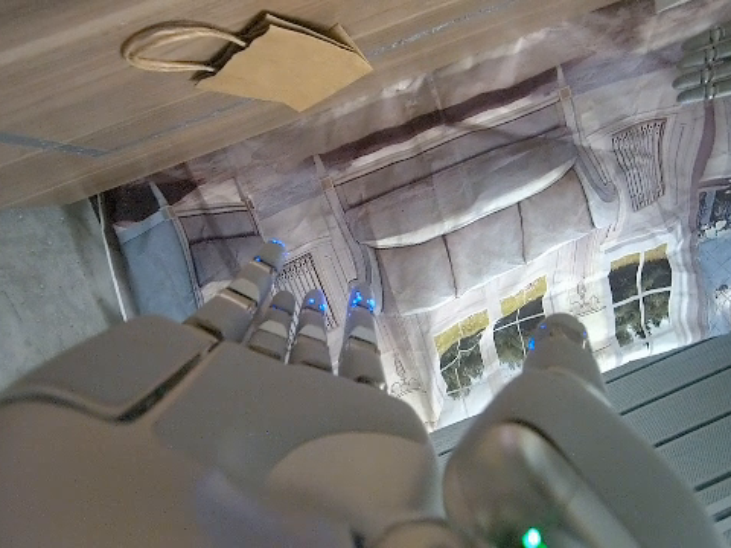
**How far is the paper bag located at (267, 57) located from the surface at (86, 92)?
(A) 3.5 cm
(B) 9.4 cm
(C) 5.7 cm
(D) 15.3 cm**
(D)

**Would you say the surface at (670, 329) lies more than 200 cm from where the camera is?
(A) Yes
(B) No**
(B)

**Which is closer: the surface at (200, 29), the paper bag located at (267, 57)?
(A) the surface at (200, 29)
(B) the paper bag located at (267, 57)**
(A)

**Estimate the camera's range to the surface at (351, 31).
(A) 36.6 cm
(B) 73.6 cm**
(A)

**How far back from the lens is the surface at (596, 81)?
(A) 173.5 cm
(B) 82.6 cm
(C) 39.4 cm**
(B)

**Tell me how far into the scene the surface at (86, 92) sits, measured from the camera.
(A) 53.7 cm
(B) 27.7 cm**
(B)

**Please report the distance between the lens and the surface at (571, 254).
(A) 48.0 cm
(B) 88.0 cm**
(B)

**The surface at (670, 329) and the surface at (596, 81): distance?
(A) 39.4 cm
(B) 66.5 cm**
(B)

